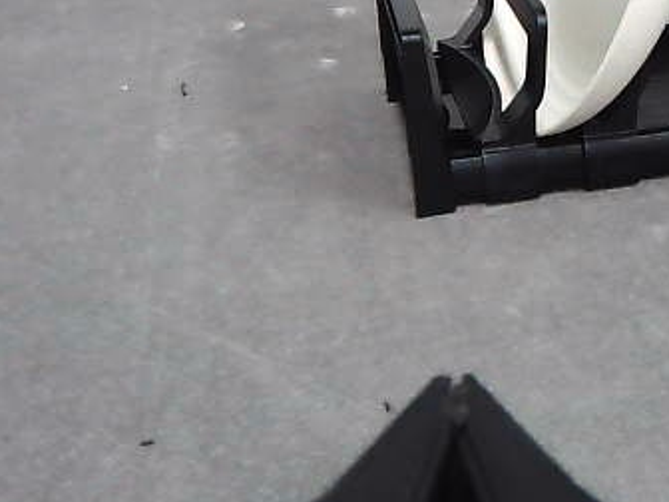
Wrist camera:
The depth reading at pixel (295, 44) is 20.4 inches.
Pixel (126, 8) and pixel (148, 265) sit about 11.2 inches from each other.
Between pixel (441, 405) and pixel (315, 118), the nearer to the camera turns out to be pixel (441, 405).
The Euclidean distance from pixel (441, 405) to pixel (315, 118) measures 13.3 inches.
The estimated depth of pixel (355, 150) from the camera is 16.4 inches.
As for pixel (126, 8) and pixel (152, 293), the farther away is pixel (126, 8).
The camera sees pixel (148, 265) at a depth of 14.3 inches.
